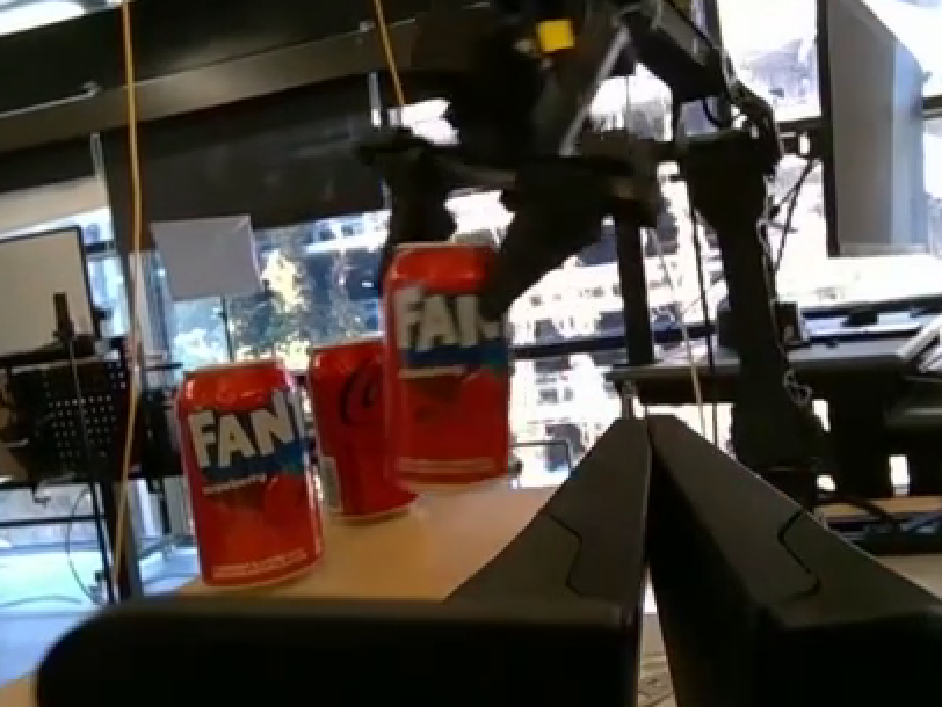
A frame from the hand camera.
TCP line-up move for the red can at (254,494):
left 0.17 m, down 0.16 m
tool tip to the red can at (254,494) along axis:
0.24 m
